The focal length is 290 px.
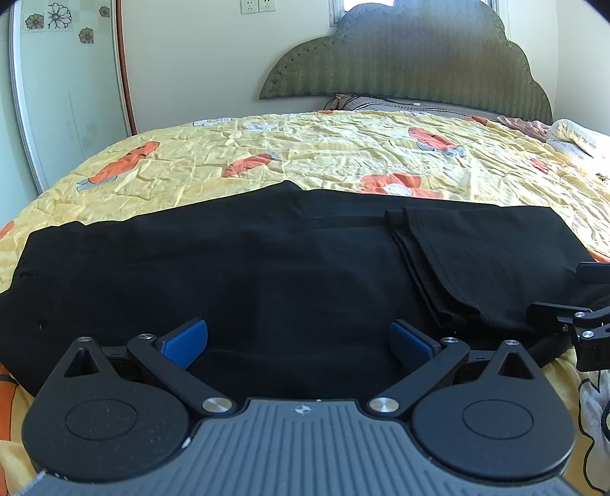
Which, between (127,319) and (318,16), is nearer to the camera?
(127,319)

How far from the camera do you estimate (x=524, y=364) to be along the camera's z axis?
6.7cm

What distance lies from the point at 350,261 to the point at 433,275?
57 mm

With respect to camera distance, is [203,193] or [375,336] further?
[203,193]

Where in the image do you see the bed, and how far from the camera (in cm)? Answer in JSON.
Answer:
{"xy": [343, 153], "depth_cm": 39.6}

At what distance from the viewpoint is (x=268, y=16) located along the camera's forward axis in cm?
104.4

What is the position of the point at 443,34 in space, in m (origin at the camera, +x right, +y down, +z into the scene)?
(0.790, -1.241, 1.079)

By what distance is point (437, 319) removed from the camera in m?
0.152

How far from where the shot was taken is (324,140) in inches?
17.13

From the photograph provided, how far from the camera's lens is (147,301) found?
157mm

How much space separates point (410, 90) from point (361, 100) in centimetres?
42.3

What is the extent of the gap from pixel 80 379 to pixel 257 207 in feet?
0.667

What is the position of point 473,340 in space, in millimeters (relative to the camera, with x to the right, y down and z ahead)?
(101, 50, 142)

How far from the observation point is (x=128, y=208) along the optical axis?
0.939 feet

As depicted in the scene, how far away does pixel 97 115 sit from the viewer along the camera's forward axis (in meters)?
0.941

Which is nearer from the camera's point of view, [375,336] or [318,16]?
[375,336]

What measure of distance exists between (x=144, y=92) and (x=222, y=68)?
45.2 cm

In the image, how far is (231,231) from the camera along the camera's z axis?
0.216m
